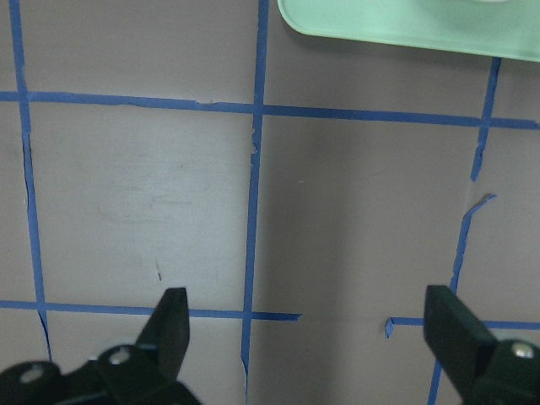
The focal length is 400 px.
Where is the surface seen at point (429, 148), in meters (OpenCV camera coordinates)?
(0.162, -0.056, 0.420)

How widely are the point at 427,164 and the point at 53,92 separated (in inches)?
15.53

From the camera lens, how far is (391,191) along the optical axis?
0.432 meters

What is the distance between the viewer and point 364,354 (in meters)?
0.483

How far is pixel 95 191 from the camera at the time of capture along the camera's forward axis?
42.2 cm

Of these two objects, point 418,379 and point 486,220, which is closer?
point 486,220

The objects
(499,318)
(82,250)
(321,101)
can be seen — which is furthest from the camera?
(499,318)

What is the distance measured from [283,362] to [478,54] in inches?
15.85

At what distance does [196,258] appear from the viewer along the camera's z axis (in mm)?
446

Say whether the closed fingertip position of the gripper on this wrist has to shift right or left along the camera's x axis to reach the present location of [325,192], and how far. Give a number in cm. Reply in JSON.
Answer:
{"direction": "right", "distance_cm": 4.1}

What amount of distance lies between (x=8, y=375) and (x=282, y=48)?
0.363m

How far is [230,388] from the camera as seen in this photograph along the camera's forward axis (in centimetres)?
49.1

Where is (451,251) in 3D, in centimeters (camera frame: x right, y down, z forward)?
(20.0, 5.8, 45.1)

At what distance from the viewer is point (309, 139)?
41.6 centimetres

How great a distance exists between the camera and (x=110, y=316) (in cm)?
46.2

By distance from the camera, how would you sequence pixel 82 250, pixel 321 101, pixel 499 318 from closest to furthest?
pixel 321 101, pixel 82 250, pixel 499 318

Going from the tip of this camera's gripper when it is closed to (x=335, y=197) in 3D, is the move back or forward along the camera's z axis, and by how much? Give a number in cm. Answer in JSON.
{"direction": "forward", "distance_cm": 27.3}

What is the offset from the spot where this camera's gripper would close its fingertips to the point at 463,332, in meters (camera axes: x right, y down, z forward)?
(0.042, -0.001, -0.046)

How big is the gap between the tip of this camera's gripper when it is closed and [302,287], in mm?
306

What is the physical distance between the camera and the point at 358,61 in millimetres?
396

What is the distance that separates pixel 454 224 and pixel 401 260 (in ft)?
0.232

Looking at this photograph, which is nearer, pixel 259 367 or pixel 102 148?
pixel 102 148

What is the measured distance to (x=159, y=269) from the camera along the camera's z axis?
448mm

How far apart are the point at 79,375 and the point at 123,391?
0.025 metres

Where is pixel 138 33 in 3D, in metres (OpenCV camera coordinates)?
(-0.135, -0.164, 0.386)

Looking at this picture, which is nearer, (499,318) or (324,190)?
(324,190)
